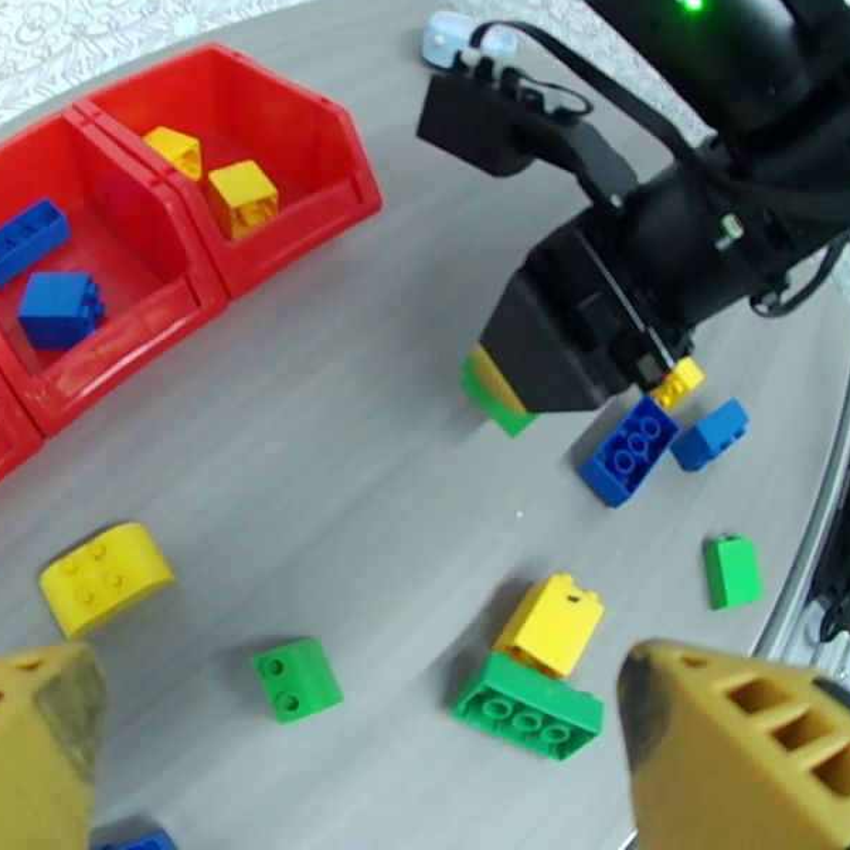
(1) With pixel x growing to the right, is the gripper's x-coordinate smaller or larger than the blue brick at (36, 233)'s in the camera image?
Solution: Larger
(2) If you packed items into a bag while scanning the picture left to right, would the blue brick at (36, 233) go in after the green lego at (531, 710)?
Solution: No
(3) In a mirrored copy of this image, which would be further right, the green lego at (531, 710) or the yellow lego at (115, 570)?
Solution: The yellow lego
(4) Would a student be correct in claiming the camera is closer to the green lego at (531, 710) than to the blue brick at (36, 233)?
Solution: Yes
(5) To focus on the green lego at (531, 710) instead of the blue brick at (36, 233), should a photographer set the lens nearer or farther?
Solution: Nearer
